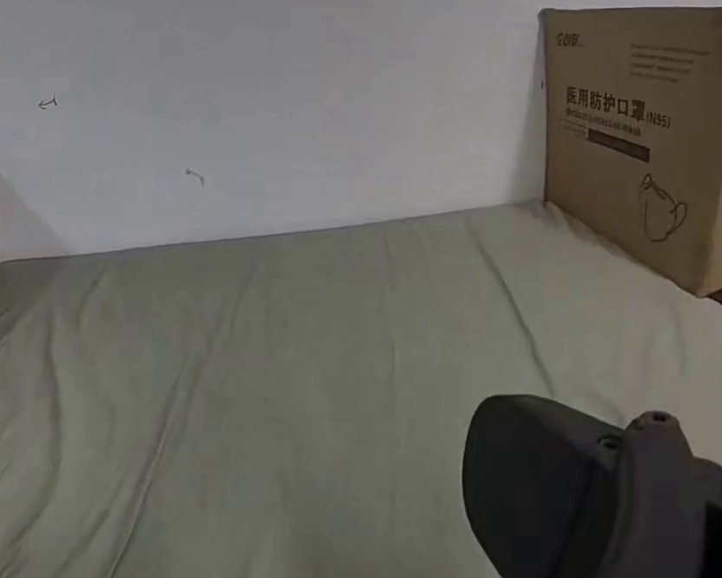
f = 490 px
1. Next, the distance between the surface at column 374, row 149 and the surface at column 326, row 255. [inches]
11.8
2. If I'm looking through this camera, how far away is the surface at column 185, row 554? [inches]
17.2
3. i need the depth for the surface at column 374, row 149
[inches]
45.6
4. how much behind the surface at column 381, row 457 is the surface at column 619, row 90
[inches]
14.6
